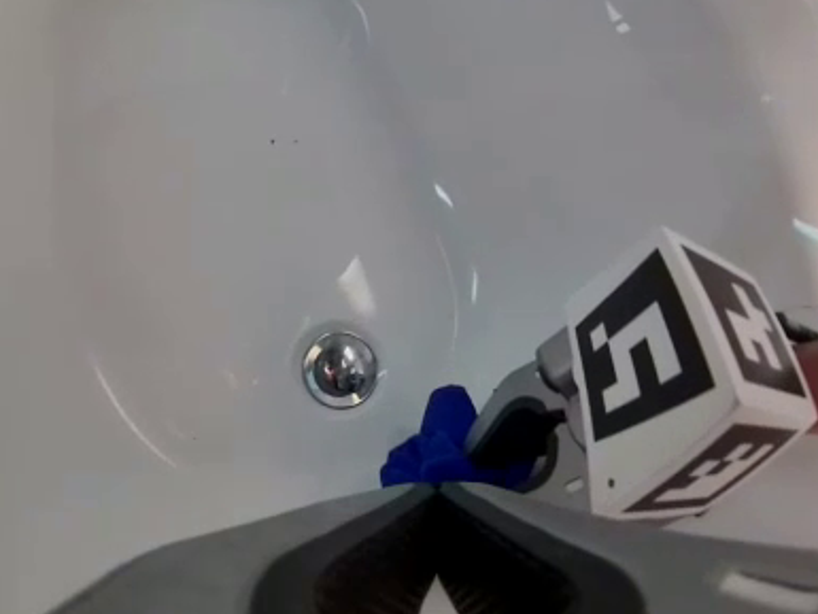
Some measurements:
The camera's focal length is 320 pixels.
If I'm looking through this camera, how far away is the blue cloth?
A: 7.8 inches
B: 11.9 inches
A: 7.8 inches

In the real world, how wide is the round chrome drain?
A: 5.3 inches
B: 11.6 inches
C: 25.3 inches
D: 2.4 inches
D: 2.4 inches

